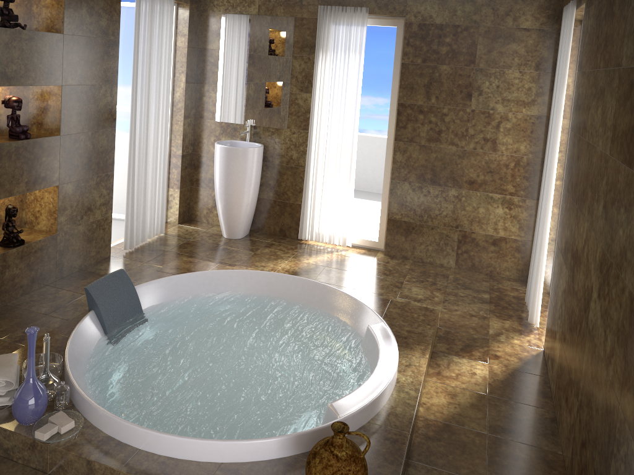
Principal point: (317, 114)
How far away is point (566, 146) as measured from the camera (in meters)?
4.22

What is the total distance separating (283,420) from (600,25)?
2425 millimetres

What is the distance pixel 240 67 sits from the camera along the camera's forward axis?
5.27 m

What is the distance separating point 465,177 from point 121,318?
2.96 metres

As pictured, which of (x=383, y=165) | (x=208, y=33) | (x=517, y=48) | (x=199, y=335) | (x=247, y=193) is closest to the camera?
(x=199, y=335)

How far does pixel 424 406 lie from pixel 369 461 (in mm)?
680

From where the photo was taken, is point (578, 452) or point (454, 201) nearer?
point (578, 452)

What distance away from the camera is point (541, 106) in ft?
14.6

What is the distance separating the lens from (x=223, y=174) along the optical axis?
4925 millimetres

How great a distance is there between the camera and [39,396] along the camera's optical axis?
2.22 metres

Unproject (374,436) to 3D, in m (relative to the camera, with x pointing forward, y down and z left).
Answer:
(2.32, 1.40, -0.25)

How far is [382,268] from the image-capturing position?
463 cm

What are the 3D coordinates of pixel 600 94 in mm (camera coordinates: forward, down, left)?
(2489, -91, -1318)

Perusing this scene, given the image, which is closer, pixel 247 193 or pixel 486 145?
pixel 486 145

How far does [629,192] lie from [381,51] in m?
18.7

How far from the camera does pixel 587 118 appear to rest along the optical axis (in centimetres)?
276

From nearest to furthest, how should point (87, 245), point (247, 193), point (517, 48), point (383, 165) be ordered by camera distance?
point (87, 245) < point (517, 48) < point (247, 193) < point (383, 165)

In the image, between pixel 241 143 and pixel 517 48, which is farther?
pixel 241 143

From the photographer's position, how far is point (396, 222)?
193 inches

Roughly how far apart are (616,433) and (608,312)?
398 mm

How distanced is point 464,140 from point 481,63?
0.68 m

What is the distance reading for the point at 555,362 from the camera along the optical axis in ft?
9.60

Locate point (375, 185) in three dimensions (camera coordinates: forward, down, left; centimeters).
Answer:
(758, 100, -83)
